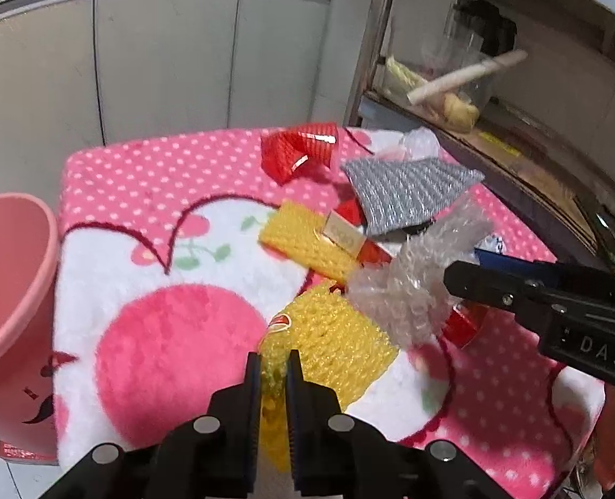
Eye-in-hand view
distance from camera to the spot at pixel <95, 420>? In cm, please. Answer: 11.9 centimeters
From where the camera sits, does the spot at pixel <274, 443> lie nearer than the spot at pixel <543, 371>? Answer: Yes
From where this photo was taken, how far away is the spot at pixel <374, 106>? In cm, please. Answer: 57.2 centimeters
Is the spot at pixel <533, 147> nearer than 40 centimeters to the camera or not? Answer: No
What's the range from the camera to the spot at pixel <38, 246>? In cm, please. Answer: 23.9 centimeters
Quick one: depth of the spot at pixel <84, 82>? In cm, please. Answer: 56.2 centimeters
